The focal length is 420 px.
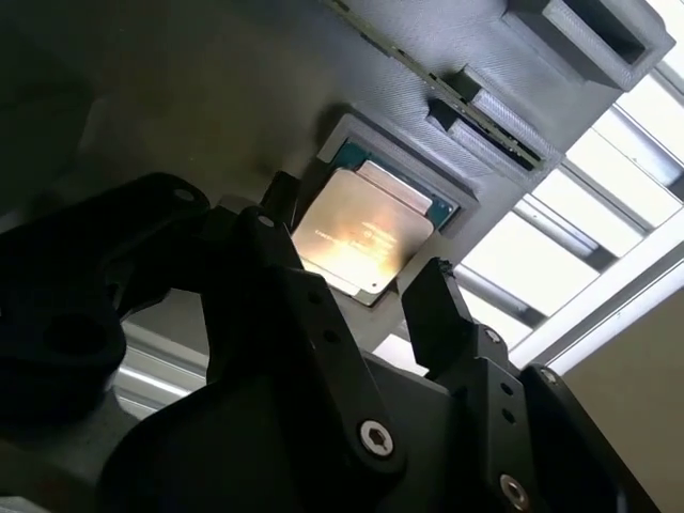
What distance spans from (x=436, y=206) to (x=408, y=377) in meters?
0.074

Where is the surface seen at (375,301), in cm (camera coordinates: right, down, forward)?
(1.4, 1.9, 17.2)

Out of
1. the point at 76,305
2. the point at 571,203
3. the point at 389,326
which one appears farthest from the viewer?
the point at 389,326

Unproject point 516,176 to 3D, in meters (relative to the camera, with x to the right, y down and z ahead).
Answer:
(0.053, -0.024, 0.127)

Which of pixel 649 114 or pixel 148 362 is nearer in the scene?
pixel 649 114

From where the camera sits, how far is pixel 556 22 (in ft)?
0.353

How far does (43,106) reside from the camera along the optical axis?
0.123 meters

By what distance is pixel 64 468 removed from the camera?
52mm

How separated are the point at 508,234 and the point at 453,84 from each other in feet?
0.234

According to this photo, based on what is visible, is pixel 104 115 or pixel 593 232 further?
pixel 593 232

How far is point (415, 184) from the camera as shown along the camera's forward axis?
143 millimetres

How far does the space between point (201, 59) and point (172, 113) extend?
21 millimetres

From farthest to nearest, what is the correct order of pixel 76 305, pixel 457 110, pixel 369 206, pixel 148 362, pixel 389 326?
pixel 148 362 > pixel 389 326 > pixel 369 206 > pixel 457 110 > pixel 76 305

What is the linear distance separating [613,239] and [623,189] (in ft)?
0.077

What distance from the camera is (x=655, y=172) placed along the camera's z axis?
163mm

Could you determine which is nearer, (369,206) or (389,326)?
(369,206)

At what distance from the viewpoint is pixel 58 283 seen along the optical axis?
0.067m

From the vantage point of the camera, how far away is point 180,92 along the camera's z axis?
13.7 cm

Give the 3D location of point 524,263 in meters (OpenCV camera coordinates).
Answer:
(0.080, 0.003, 0.184)

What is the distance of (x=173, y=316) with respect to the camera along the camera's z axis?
0.188 m

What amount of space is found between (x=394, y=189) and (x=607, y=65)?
0.224ft

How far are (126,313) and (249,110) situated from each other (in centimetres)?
8.1

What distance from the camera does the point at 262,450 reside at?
6.3cm
